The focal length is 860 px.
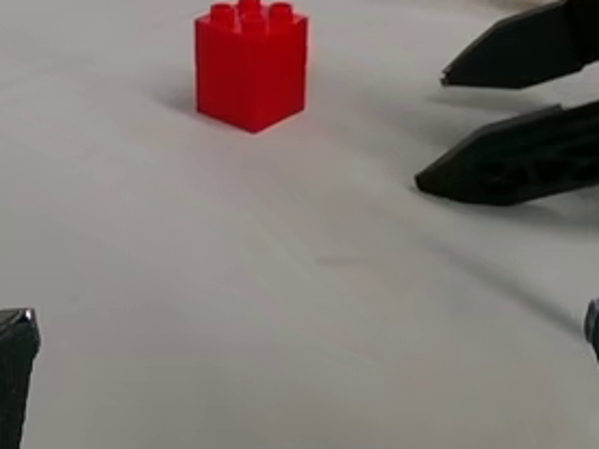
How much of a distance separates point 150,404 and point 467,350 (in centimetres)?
8.0

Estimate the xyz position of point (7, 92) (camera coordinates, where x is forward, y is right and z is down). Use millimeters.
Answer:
(344, -119, -54)

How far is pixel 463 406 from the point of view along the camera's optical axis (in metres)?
0.198

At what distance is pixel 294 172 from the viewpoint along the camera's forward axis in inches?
11.64

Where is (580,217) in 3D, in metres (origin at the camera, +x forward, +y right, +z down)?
(0.275, 0.088, -0.002)

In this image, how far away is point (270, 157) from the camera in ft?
1.001

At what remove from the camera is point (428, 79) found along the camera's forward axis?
1.217ft

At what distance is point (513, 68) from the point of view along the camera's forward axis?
1.109ft

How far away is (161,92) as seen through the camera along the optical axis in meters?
0.350

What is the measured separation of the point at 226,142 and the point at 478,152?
0.303 ft

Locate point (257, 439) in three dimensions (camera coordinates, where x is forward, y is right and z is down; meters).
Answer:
(0.186, -0.009, 0.047)

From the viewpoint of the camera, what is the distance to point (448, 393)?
202 mm

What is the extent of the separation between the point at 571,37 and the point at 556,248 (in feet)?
0.331

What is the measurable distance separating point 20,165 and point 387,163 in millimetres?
127

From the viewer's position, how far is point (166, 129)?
12.65 inches

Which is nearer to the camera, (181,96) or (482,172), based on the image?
(482,172)

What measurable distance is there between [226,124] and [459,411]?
166 millimetres

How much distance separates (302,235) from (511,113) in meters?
0.123

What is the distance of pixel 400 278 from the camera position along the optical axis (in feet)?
0.796
